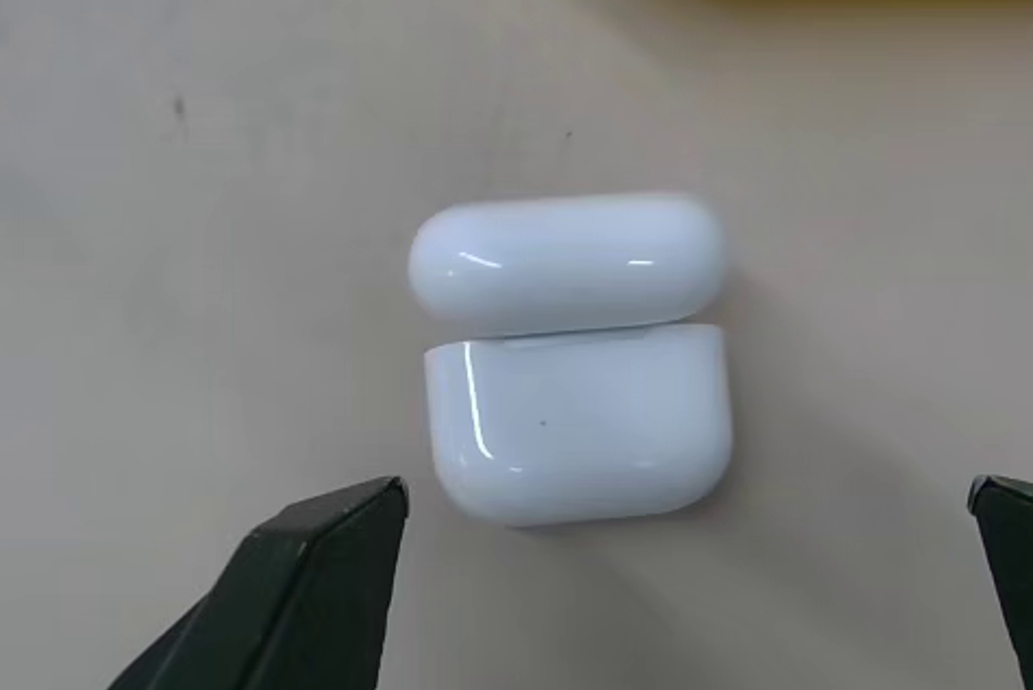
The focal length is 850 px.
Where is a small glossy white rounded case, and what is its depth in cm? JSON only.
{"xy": [596, 419], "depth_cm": 12.7}
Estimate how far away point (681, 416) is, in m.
0.13
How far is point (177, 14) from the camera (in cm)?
14.5
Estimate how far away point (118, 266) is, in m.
0.14
